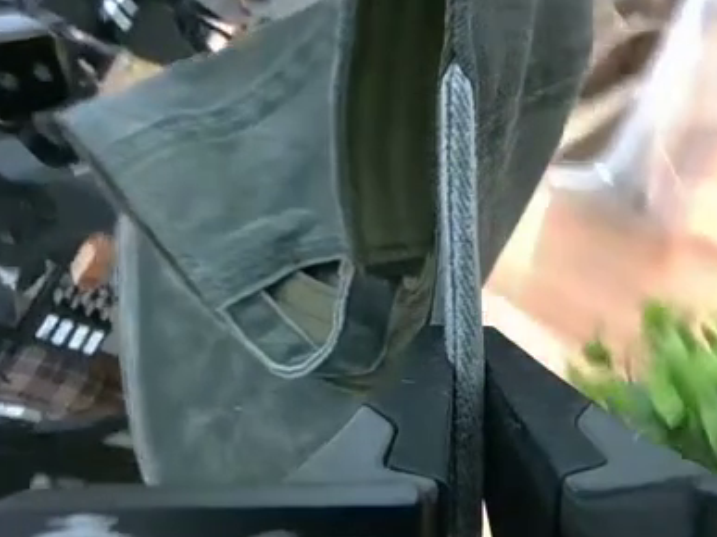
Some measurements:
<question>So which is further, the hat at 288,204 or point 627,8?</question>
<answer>The more distant is point 627,8.</answer>
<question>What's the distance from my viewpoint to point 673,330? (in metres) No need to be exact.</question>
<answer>Maybe 0.32 m.</answer>
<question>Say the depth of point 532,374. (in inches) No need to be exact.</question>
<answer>Around 3 in.</answer>
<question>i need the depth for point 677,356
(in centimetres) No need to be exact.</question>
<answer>Approximately 29 cm.</answer>
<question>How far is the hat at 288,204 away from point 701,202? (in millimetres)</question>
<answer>It's about 433 mm.</answer>
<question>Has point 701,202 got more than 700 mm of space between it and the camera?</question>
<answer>no</answer>
